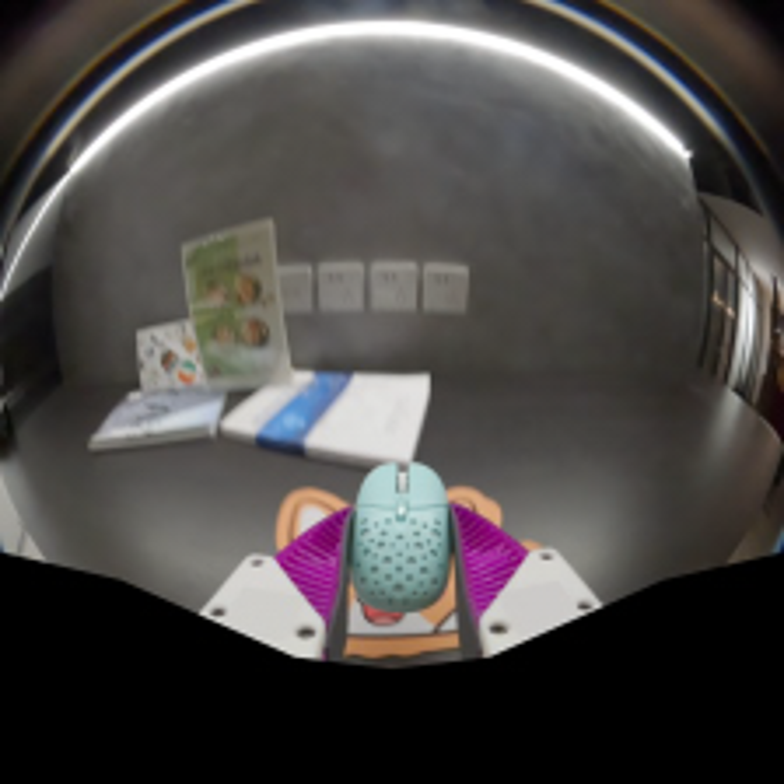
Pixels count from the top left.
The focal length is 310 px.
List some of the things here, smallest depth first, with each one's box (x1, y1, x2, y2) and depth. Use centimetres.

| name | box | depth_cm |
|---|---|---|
| orange cartoon mouse pad | [276, 486, 504, 658] | 18.7 |
| white and blue book | [220, 371, 430, 466] | 45.4 |
| white and blue book | [88, 388, 224, 452] | 46.0 |
| green photo card | [182, 220, 290, 388] | 49.5 |
| white wall socket | [276, 262, 312, 315] | 55.9 |
| white illustrated card | [136, 318, 206, 392] | 56.7 |
| white wall socket | [318, 262, 364, 312] | 57.0 |
| white wall socket | [371, 259, 420, 312] | 57.5 |
| white wall socket | [424, 262, 469, 315] | 57.6 |

